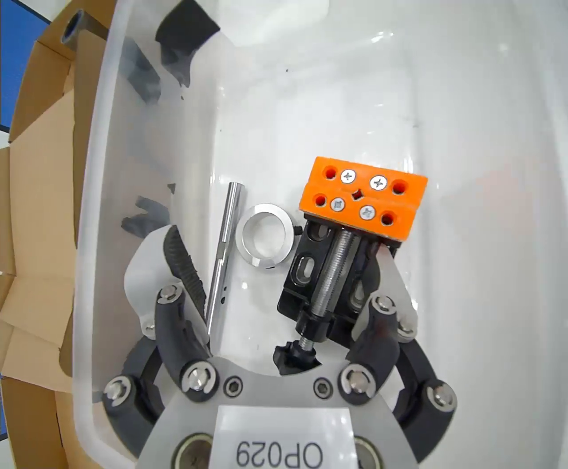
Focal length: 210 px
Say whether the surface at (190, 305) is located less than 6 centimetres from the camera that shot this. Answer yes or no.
no
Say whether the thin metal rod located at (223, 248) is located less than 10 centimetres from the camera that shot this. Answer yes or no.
no
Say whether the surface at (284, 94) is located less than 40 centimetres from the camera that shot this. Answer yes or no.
yes
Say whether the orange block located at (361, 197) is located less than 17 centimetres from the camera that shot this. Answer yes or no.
yes
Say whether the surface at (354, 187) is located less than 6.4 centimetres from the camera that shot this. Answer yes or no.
no
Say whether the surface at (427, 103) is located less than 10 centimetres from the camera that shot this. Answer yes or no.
no
